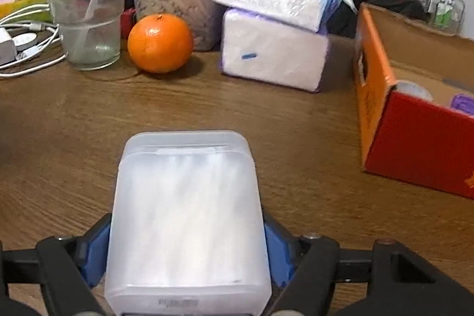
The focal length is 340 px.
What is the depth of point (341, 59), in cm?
38.0
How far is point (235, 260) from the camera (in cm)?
10.7
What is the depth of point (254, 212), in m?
0.122
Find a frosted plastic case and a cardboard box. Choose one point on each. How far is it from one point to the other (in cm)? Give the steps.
Frosted plastic case: pixel (187, 231), depth ≈ 11.5 cm
Cardboard box: pixel (416, 140), depth ≈ 19.4 cm
Gap in the image plane ≈ 15.6 cm
Depth gap = 19.4 − 11.5 = 7.9 cm
Distance = √(gap in the image plane² + depth gap²) = √(15.6² + 7.9²) = 17.5 cm
